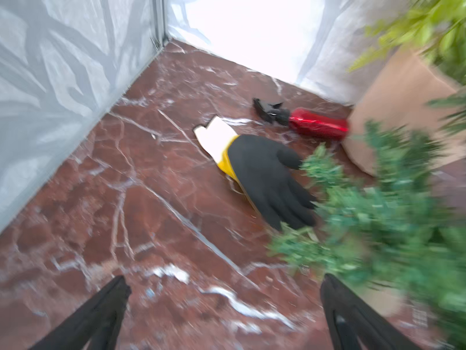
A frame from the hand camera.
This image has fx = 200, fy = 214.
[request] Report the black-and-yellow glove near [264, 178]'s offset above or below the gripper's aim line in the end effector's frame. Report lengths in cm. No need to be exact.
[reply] Move the gripper 6 centimeters down.
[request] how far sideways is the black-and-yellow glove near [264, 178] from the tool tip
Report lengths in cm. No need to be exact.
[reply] Close to 7 centimeters right.
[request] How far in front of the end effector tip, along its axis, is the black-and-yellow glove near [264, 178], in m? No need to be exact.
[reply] Estimated 0.21 meters.
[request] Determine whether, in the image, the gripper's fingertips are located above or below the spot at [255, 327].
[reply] In the image, the gripper's fingertips are above the spot at [255, 327].
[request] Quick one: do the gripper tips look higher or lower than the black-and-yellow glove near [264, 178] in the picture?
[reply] The gripper tips are lower in the picture.
